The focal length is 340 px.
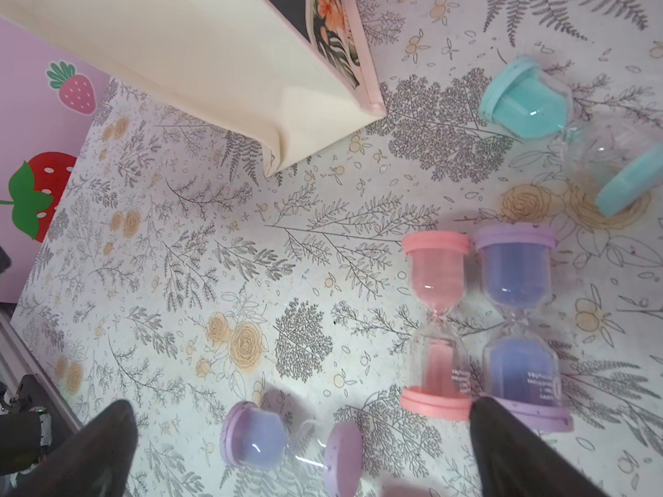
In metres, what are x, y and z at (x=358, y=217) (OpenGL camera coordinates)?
(0.022, 0.025, -0.297)

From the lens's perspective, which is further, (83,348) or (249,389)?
(83,348)

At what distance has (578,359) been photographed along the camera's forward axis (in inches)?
8.51

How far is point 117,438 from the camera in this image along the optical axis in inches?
3.36

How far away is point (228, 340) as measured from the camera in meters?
0.33

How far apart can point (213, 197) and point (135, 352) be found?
0.19m

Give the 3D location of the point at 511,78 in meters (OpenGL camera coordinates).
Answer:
(0.114, 0.102, -0.223)

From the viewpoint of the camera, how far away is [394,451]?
0.814ft

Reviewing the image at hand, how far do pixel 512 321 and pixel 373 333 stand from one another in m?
0.10

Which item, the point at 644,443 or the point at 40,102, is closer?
the point at 644,443

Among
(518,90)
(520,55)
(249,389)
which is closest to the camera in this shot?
(518,90)

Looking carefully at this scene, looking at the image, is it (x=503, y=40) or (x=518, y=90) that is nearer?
(x=518, y=90)

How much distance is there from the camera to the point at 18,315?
54.3 centimetres

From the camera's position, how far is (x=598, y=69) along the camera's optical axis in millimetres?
242

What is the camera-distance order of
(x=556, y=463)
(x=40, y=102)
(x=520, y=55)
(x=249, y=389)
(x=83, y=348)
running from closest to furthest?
1. (x=556, y=463)
2. (x=520, y=55)
3. (x=249, y=389)
4. (x=83, y=348)
5. (x=40, y=102)

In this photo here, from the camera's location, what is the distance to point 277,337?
30.7 centimetres

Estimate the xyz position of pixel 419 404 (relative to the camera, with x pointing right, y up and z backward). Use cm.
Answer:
(4.9, -8.4, -20.8)

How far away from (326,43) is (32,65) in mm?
602

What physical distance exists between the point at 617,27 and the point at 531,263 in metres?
0.17

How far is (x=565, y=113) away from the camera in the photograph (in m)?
0.22

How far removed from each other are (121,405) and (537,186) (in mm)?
262

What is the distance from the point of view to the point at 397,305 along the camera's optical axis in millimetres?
268

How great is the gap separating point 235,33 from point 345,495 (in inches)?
11.49
